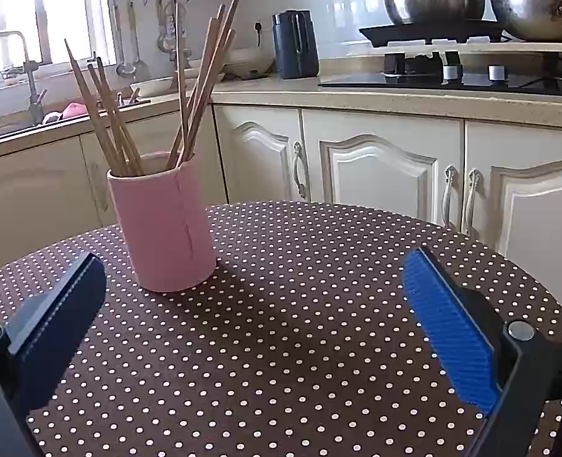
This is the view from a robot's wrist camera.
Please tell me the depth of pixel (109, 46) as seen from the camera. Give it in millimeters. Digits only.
1396

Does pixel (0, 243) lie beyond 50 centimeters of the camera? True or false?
true

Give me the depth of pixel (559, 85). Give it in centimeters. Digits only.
56.8

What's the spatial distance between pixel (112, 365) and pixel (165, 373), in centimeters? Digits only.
4.3

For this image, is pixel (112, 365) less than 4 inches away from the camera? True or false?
false

